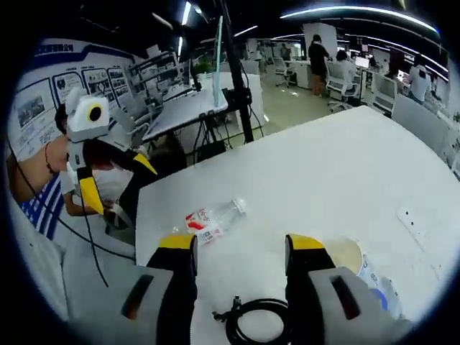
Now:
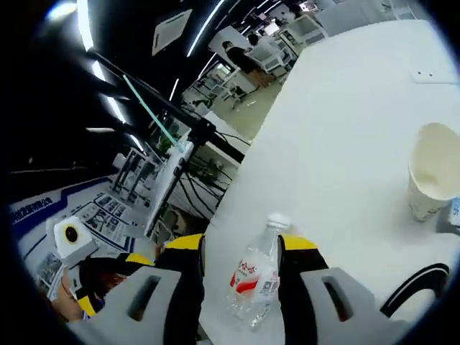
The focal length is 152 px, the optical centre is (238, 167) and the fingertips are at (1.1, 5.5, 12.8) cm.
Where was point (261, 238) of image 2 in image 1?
[223, 206]
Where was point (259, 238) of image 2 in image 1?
[222, 204]
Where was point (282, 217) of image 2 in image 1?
[243, 203]
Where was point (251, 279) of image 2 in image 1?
[201, 224]
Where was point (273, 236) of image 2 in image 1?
[230, 209]
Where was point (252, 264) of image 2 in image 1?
[208, 215]
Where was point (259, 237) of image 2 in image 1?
[222, 203]
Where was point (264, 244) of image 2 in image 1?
[222, 210]
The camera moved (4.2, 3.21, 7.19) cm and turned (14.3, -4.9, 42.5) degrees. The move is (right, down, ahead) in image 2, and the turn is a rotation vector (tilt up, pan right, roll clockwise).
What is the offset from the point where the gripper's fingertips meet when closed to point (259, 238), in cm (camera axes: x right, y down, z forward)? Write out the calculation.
In image 1: (222, 204)
Lens distortion: too large to triangulate
Estimated depth ≈ 17.7 cm
Right of the camera ≈ 2.7 cm
Down from the camera ≈ 9.0 cm
From the fingertips = (right, down, depth) - fingertips = (2.7, 9.0, 17.7) - (1.1, 5.5, 12.8) = (1.6, 3.5, 4.9) cm
Between the fingers? no
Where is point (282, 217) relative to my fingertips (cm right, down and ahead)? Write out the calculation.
In image 1: (243, 203)
Lens distortion: too large to triangulate
Estimated depth ≈ 18.0 cm
Right of the camera ≈ 5.6 cm
Down from the camera ≈ 6.4 cm
From the fingertips = (right, down, depth) - fingertips = (5.6, 6.4, 18.0) - (1.1, 5.5, 12.8) = (4.5, 0.9, 5.2) cm
Between the fingers? no
